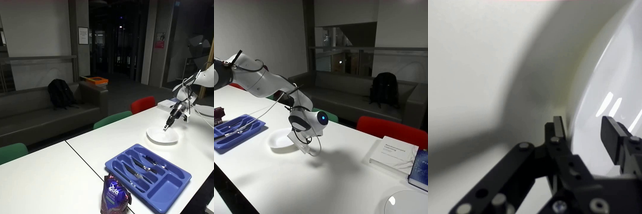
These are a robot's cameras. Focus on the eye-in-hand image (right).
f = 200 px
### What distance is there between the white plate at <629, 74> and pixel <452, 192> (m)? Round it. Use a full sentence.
The actual distance between the white plate at <629, 74> and pixel <452, 192> is close to 0.21m.

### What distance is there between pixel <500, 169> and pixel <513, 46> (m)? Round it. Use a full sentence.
The actual distance between pixel <500, 169> and pixel <513, 46> is close to 0.07m.

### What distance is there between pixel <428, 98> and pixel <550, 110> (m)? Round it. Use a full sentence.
The actual distance between pixel <428, 98> and pixel <550, 110> is close to 0.10m.

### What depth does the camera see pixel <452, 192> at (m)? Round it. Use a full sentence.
The picture puts pixel <452, 192> at a depth of 0.14m.

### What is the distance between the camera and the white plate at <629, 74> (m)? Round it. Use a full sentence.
The white plate at <629, 74> is at a depth of 0.23m.

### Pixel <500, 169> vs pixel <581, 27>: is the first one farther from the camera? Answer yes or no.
No.

